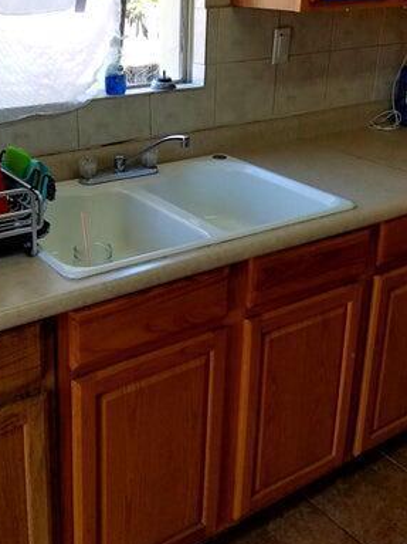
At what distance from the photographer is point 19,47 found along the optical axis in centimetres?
165

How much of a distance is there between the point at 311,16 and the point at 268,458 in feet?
4.47

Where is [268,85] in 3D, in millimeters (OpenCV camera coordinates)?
(209, -595, 2163)

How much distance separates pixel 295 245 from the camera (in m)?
1.59

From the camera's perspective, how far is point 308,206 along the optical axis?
1827mm

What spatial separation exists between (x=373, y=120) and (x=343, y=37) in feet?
1.16

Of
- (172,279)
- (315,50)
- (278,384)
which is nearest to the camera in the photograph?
(172,279)

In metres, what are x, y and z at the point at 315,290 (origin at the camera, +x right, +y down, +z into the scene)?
(0.27, 0.04, 1.71)

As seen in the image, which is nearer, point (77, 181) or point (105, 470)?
point (105, 470)

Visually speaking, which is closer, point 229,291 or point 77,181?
point 229,291

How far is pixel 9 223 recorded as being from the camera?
1.33 m

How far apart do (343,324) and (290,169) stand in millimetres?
484

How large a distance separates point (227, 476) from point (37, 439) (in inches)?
23.3

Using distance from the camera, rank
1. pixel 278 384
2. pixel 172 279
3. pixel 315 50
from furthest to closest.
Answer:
pixel 315 50, pixel 278 384, pixel 172 279

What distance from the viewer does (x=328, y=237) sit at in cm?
167

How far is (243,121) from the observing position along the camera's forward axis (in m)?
2.15

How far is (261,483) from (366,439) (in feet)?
1.32

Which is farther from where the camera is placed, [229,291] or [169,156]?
[169,156]

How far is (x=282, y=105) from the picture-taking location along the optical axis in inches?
87.7

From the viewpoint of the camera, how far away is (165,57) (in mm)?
2033

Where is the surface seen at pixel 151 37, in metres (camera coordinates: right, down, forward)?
(-0.16, -0.70, 1.98)

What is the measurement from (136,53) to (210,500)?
1239 mm

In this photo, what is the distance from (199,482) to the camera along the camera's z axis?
1.68 meters
